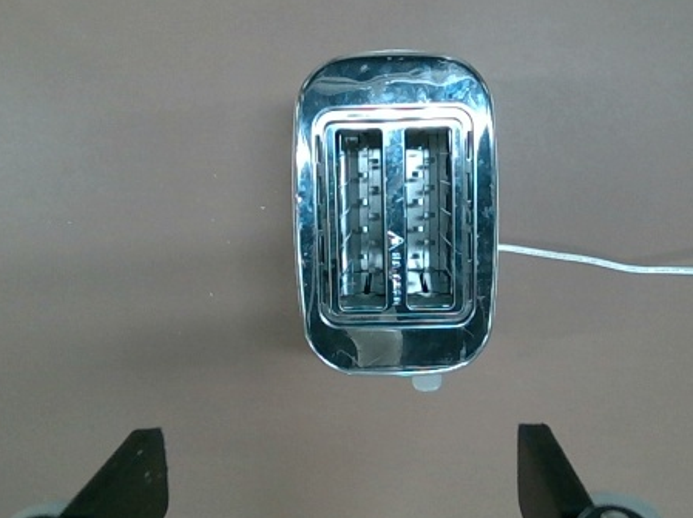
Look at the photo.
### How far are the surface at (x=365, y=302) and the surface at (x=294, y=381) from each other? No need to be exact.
9 inches

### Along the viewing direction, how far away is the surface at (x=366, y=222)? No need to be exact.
18 inches

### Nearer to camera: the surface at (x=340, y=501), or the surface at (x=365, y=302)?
the surface at (x=365, y=302)

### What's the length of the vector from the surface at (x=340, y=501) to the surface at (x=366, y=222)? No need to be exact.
15 inches

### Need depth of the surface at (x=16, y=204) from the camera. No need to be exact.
26 inches

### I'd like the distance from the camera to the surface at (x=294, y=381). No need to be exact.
26 inches

